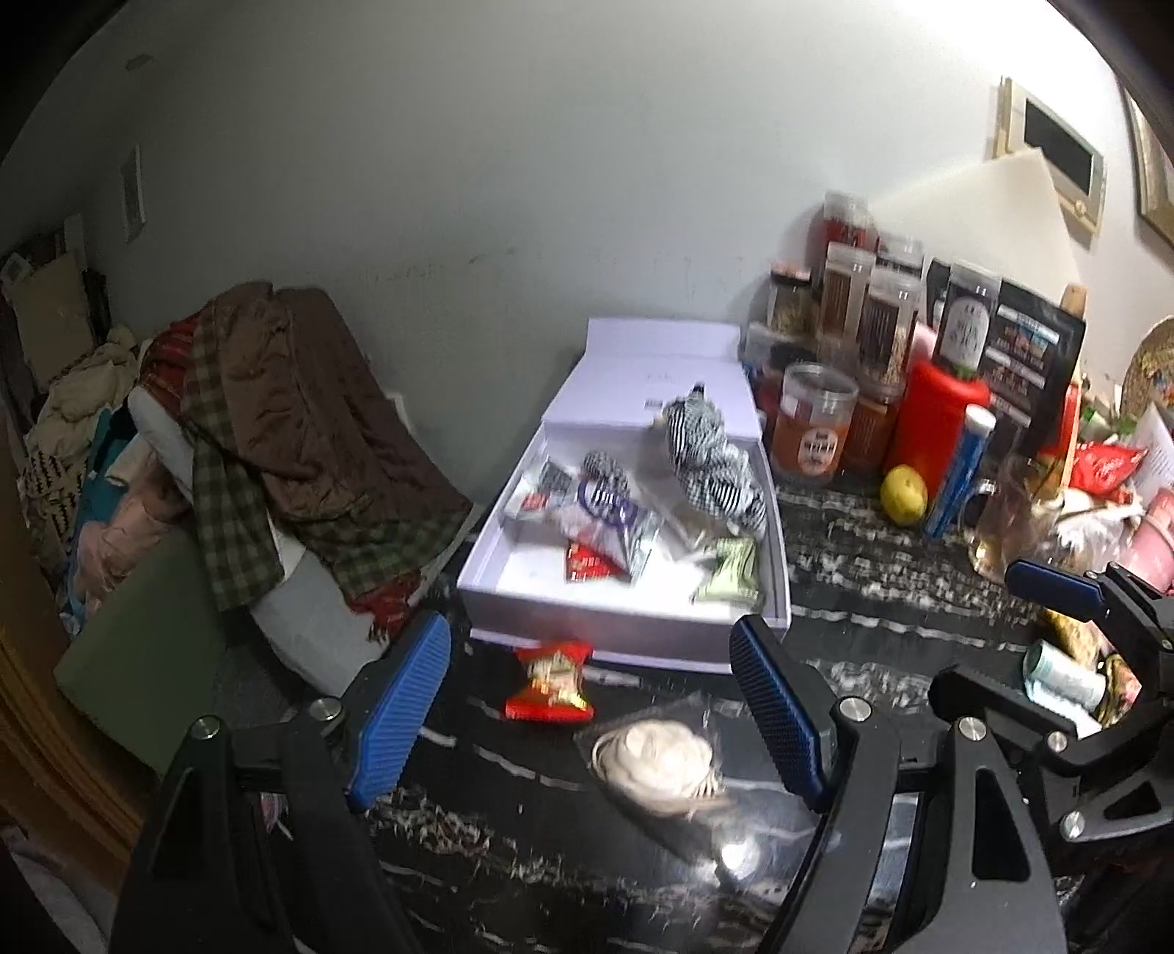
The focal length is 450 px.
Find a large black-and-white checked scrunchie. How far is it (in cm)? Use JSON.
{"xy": [715, 475], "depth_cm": 35.1}
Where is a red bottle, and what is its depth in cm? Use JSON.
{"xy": [935, 402], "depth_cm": 34.8}
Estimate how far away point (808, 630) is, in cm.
31.1
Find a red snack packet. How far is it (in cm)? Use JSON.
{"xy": [552, 697], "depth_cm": 25.1}
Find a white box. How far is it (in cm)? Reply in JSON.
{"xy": [637, 362], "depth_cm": 58.6}
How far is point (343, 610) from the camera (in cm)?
66.7
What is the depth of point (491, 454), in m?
0.909
